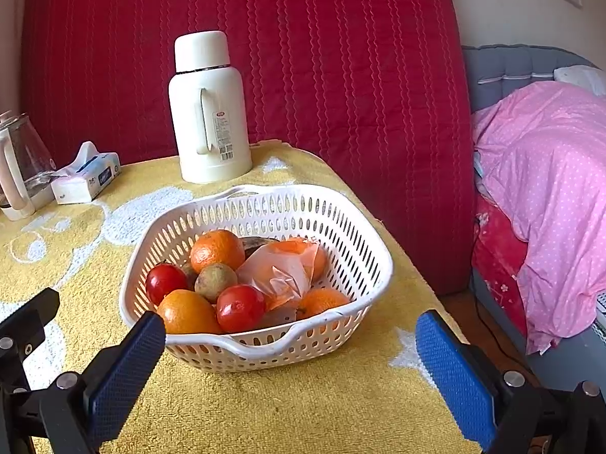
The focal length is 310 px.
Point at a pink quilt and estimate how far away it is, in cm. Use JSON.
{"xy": [550, 193], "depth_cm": 70.4}
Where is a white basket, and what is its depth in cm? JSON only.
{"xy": [317, 213], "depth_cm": 27.7}
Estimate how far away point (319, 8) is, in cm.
87.4
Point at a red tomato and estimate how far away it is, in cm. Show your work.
Pixel: (241, 305)
Edges: (216, 308), (265, 308)
Apparent span = 265 - 216 = 49 px
True span: about 2.7 cm
Distance from the camera = focal length * true span / apparent span = 310 * 2.7 / 49 = 17.1 cm
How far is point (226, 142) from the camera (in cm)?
47.0
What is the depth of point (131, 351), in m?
0.08
